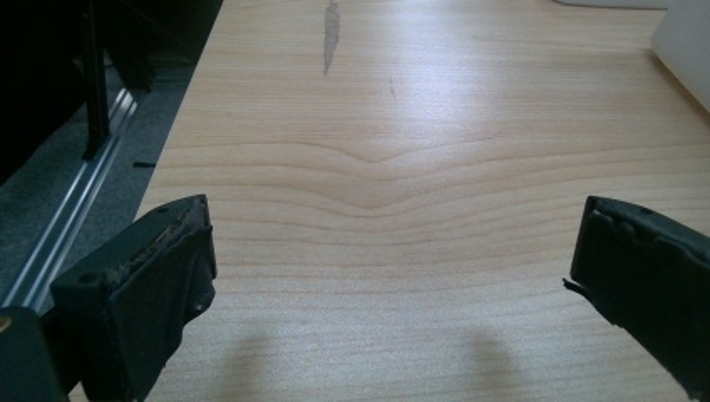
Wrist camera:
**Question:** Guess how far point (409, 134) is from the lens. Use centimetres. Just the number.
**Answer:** 17.2

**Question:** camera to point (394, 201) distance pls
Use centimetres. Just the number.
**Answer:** 14.6

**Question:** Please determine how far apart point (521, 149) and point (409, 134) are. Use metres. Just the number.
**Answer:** 0.052

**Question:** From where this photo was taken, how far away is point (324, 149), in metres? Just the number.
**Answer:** 0.163

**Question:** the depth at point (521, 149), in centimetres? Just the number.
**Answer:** 16.9

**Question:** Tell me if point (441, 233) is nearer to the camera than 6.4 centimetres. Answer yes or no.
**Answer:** No.

